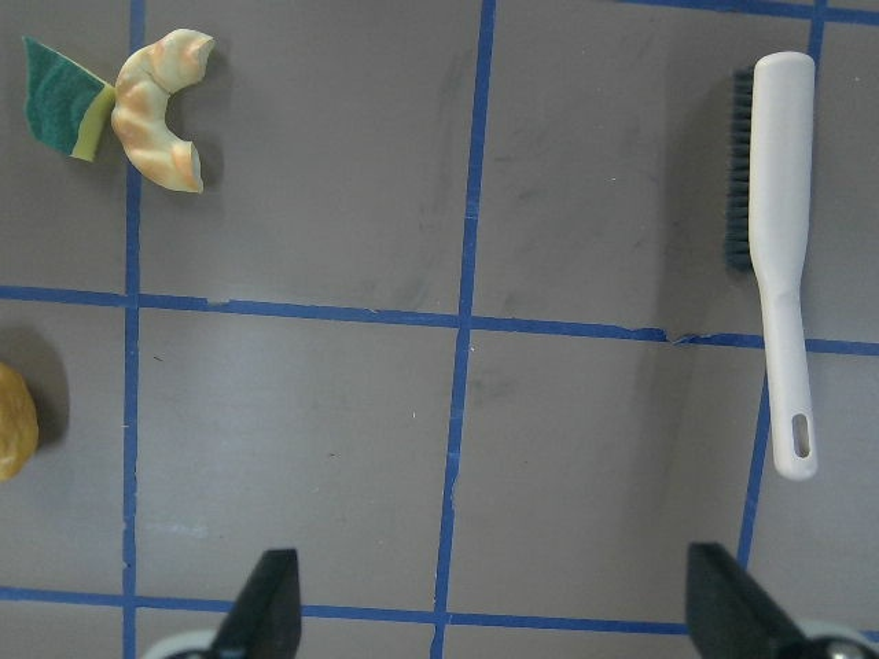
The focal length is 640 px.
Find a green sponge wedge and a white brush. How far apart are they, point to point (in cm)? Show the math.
Green sponge wedge: at (62, 100), depth ~ 41.9 cm
White brush: at (776, 247), depth ~ 41.5 cm
Offset across the image ~ 47.9 cm
Depth offset = 41.9 - 41.5 = 0.4 cm
Straight-line distance = sqrt(offset across the image**2 + depth offset**2) = sqrt(47.9**2 + 0.4**2) = 47.9 cm
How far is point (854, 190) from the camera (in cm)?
46.5
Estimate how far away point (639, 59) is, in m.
0.45
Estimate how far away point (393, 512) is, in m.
0.49
